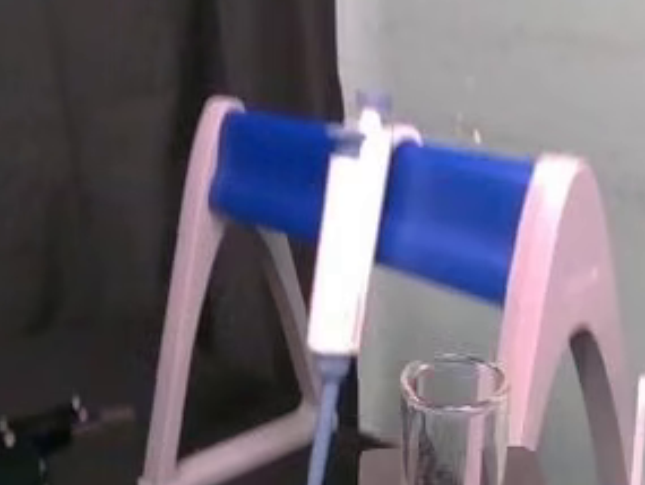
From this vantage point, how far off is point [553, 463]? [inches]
38
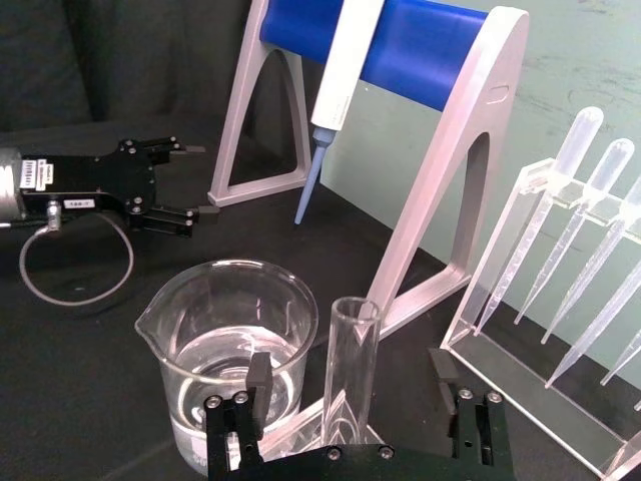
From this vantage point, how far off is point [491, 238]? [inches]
12
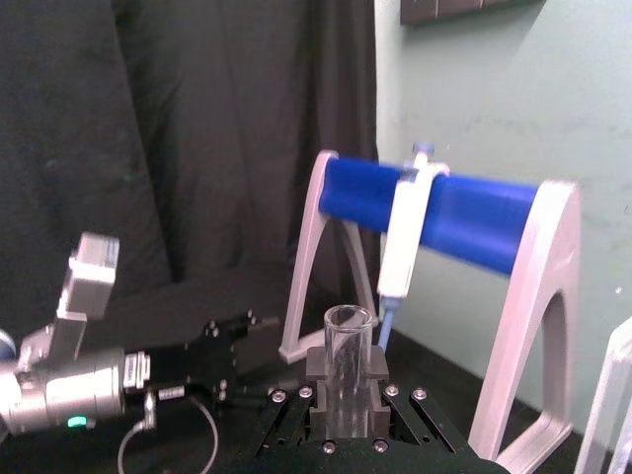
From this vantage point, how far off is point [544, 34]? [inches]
23
